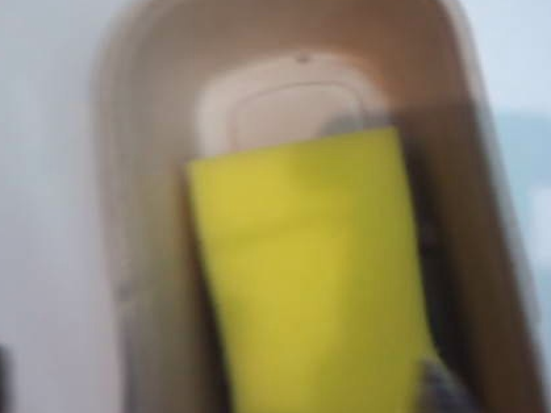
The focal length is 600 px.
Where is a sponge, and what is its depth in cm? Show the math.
Pixel: (305, 230)
Edge pixels: (217, 318), (422, 283)
Size in pixels = sqrt((422 - 217)**2 + (318 - 283)**2) = 208 px
True size ~ 6.2 cm
Depth = focal length * true size / size in pixels = 600 * 6.2 / 208 = 17.9 cm
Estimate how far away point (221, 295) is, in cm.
18.1
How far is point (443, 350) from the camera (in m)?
0.191
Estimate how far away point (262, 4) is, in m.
0.200
